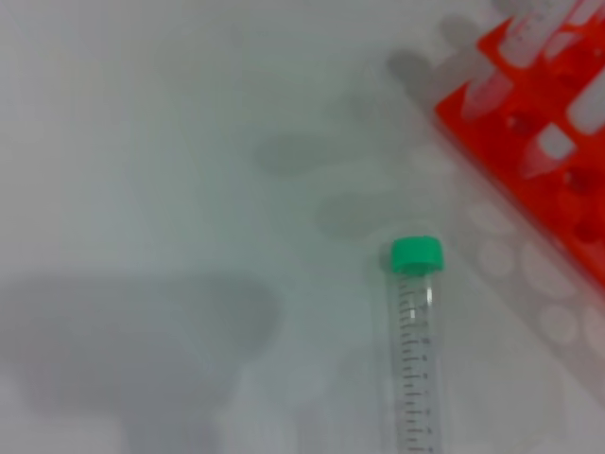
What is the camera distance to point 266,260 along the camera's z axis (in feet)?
0.775

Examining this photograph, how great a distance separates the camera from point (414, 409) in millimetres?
217

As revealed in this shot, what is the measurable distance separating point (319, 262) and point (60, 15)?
16.7 cm

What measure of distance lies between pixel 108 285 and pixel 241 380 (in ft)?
0.207

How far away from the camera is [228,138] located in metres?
0.254

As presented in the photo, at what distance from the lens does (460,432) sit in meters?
0.226

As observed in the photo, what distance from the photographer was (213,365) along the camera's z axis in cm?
21.8

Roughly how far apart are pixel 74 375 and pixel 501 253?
183mm

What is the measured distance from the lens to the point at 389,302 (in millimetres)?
238

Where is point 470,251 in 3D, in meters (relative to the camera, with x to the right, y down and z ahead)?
(0.077, 0.010, 0.255)

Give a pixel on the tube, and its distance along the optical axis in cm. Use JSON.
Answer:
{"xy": [416, 351], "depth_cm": 22.1}

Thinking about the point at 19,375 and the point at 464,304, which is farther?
the point at 464,304

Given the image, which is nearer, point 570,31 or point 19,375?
point 19,375

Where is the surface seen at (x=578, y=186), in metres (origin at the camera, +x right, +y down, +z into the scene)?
(0.130, -0.020, 0.269)

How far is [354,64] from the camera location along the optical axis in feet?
0.932

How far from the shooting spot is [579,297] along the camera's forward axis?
25.5cm

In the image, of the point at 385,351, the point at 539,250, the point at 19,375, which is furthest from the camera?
the point at 539,250

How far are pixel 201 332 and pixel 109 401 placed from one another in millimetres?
40
